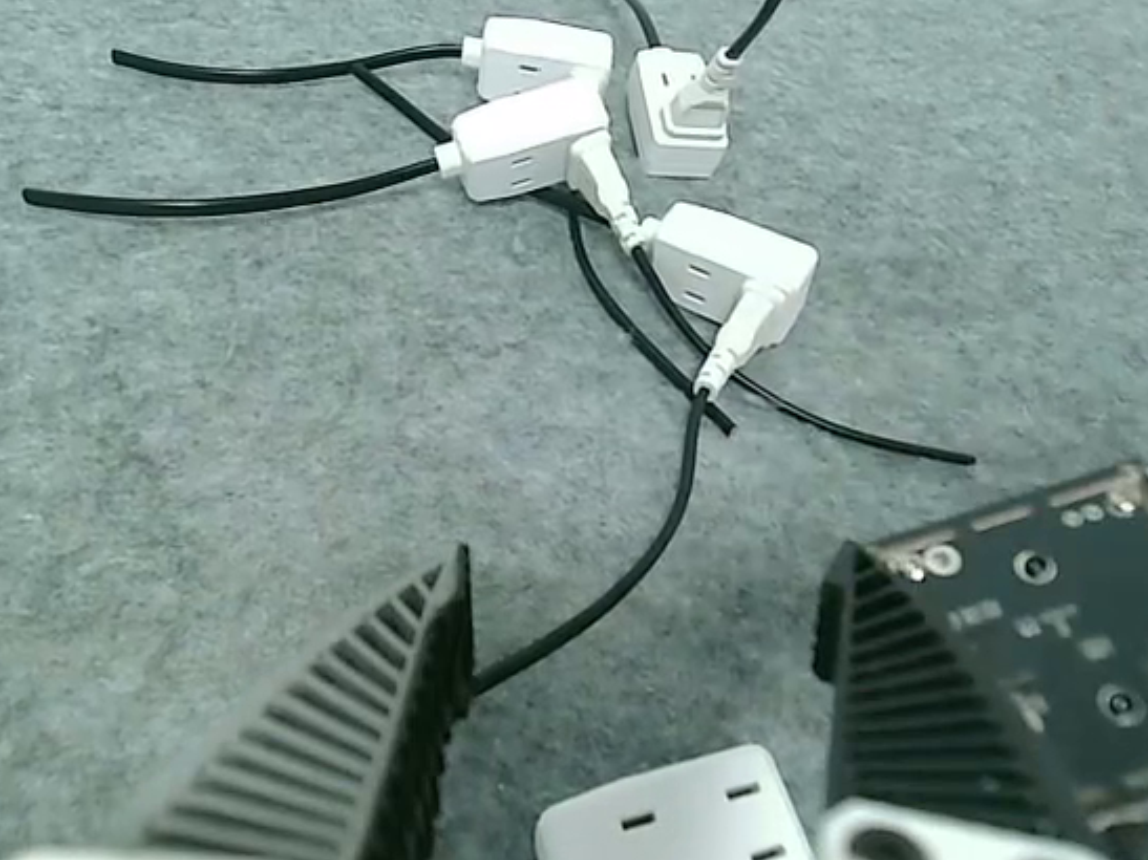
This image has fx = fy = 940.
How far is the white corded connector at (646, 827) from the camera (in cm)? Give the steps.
True size ≈ 5.0 cm
Edges: (538, 827), (800, 827)
Size in the image = 800 - 538 = 262 px
Depth = focal length * true size / size in the image = 940 * 5.0 / 262 = 17.9 cm
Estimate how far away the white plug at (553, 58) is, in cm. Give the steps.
True size ≈ 5.8 cm
Edges: (462, 58), (611, 58)
Size in the image = 611 - 462 = 149 px
Depth = focal length * true size / size in the image = 940 * 5.8 / 149 = 36.6 cm
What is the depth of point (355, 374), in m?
0.265
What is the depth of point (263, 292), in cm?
28.0
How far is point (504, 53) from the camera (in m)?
0.352
